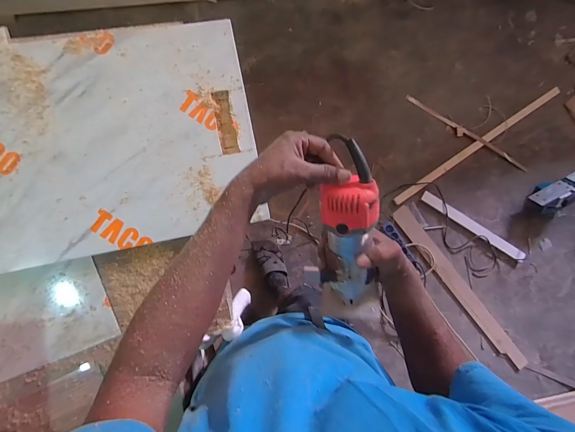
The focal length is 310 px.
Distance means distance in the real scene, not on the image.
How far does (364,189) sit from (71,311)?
22.35 inches

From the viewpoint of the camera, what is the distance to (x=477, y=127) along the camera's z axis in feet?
5.54

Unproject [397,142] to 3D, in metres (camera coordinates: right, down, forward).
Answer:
(0.541, -0.361, 1.522)

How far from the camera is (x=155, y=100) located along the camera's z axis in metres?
0.58

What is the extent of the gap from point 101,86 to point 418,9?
65.58 inches

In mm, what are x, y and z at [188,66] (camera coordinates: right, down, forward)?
(-190, -287, 593)

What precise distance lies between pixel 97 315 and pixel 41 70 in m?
0.46

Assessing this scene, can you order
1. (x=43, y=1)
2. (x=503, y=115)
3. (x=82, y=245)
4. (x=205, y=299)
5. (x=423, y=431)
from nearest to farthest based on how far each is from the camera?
(x=423, y=431) → (x=205, y=299) → (x=82, y=245) → (x=43, y=1) → (x=503, y=115)

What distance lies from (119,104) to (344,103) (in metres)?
1.19

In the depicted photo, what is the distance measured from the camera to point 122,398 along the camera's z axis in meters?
0.27

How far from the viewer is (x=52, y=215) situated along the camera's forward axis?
55.1 centimetres

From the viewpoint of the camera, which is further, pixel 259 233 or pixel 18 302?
pixel 259 233

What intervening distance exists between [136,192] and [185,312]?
0.34m

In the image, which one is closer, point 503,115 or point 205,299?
point 205,299

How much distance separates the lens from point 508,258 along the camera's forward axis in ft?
5.42

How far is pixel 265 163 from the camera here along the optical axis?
370mm

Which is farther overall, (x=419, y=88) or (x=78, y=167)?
(x=419, y=88)

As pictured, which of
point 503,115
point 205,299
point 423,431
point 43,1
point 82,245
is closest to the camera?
point 423,431

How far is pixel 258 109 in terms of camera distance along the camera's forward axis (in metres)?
1.42

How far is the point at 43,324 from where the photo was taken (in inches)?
22.32

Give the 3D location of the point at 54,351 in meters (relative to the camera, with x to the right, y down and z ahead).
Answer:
(-0.426, 0.247, 0.567)

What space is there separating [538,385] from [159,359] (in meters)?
2.14

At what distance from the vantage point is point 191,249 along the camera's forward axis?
341mm
